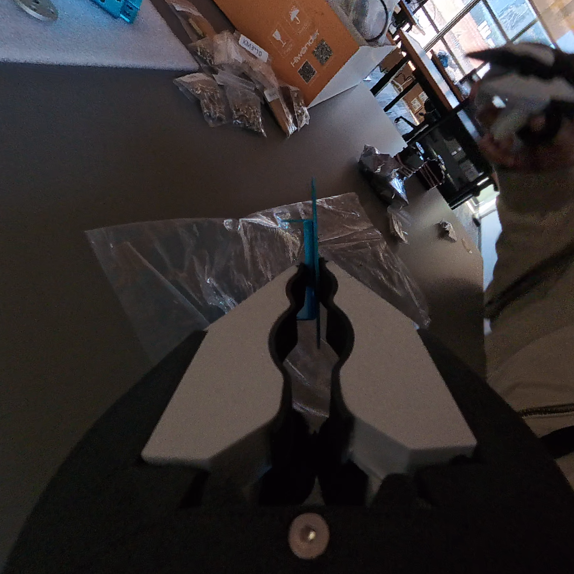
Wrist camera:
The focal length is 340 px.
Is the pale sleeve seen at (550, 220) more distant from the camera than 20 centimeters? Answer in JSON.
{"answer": true}
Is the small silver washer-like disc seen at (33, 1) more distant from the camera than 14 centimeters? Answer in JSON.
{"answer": true}
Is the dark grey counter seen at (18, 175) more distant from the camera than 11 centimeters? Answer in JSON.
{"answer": true}
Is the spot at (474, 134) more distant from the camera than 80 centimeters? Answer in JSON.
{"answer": true}
